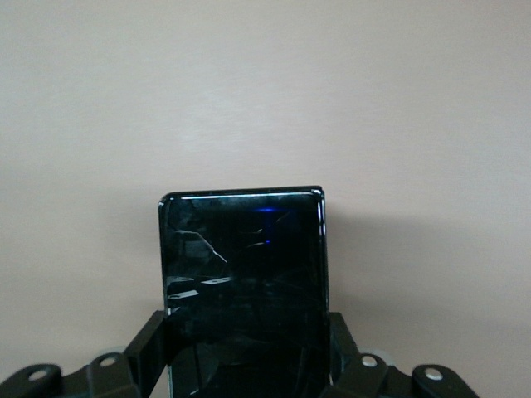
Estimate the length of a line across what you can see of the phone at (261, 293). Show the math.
True span ~ 6.8 cm
Edge pixels: (165, 298), (327, 291)
Span in the image = sqrt((327 - 165)**2 + (298 - 291)**2) = 162 px
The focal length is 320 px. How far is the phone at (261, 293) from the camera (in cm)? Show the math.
Depth = focal length * true span / span in the image = 320 * 6.8 / 162 = 13.4 cm
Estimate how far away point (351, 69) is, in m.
0.19
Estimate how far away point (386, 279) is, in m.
0.21
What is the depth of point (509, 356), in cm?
21.0
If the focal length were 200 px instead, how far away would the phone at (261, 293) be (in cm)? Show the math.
Depth = focal length * true span / span in the image = 200 * 6.8 / 162 = 8.4 cm
